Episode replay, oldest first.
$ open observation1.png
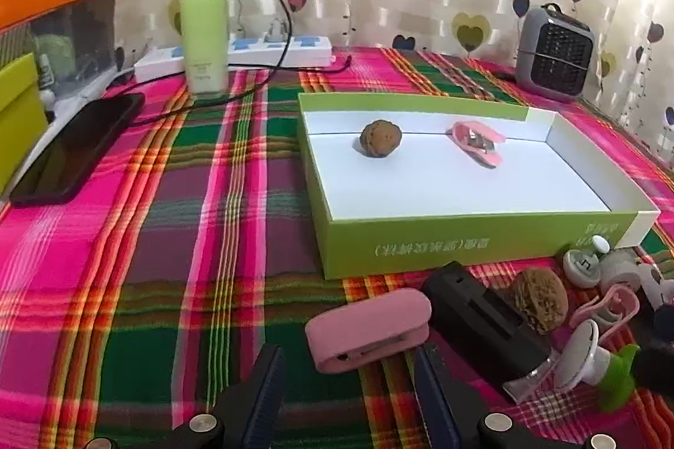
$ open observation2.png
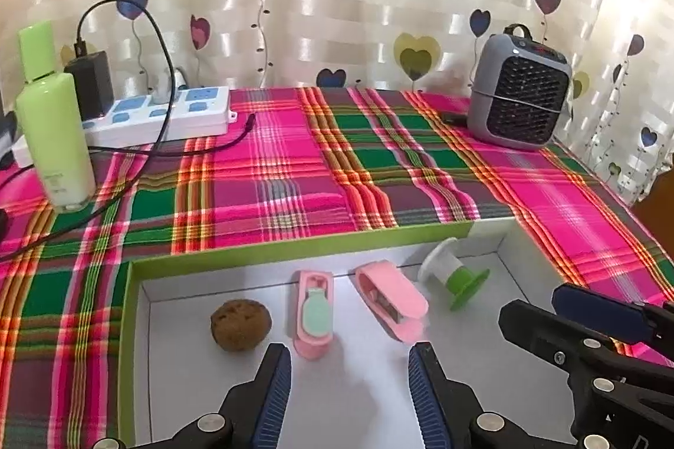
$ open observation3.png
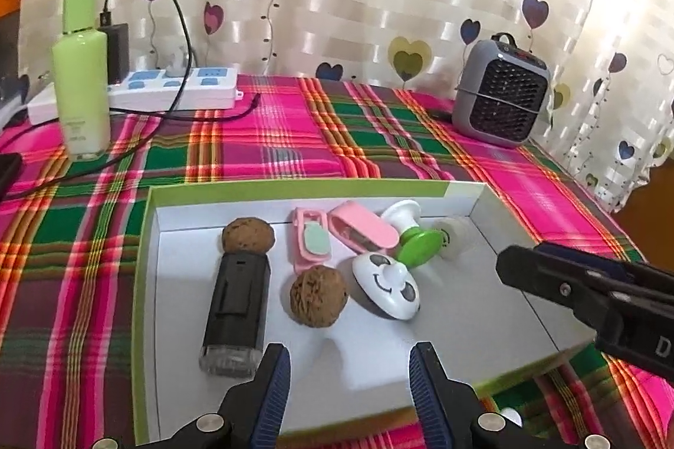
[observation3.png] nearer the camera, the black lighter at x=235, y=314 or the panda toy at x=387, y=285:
The black lighter
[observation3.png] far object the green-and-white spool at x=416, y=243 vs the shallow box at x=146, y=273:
The green-and-white spool
